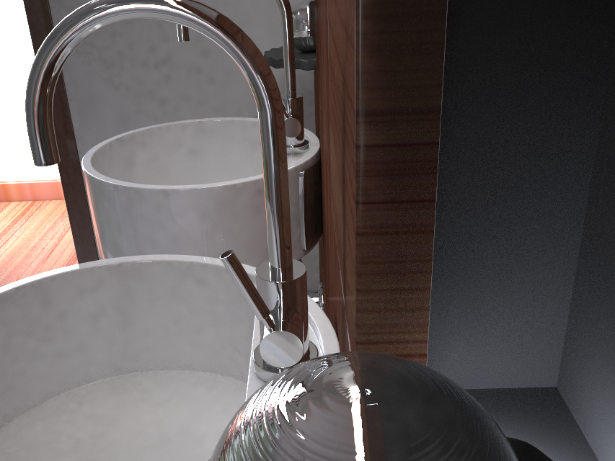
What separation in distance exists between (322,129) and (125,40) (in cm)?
81

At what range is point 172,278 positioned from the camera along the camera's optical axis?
0.73 meters

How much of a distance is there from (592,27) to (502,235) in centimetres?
11

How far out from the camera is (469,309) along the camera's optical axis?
13.8 inches

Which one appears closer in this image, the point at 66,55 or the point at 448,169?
the point at 448,169

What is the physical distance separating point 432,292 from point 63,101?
4.68 feet

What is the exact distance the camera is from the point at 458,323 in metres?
0.35

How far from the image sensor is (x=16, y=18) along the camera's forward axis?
298 cm

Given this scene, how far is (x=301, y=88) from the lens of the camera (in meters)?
1.55

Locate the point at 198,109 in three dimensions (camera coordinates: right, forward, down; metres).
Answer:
(-0.27, 1.57, -0.30)

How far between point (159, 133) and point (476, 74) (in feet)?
3.46

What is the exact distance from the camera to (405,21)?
0.29 metres

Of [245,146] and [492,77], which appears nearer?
[492,77]

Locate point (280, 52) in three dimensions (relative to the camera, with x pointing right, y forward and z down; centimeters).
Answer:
(-6, 137, -38)

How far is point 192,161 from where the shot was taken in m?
1.33

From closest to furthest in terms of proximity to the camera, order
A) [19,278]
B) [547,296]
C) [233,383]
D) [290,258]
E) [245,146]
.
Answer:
[547,296], [290,258], [233,383], [245,146], [19,278]

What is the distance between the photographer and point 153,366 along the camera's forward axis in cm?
79

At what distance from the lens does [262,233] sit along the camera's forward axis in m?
1.01

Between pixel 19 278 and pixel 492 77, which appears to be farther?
pixel 19 278

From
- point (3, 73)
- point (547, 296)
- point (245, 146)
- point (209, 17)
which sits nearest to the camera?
point (547, 296)

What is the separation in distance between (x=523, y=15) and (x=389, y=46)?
0.20 feet

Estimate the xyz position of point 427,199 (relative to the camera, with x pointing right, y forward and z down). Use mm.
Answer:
(59, 320, -16)

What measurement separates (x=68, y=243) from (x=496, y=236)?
277cm
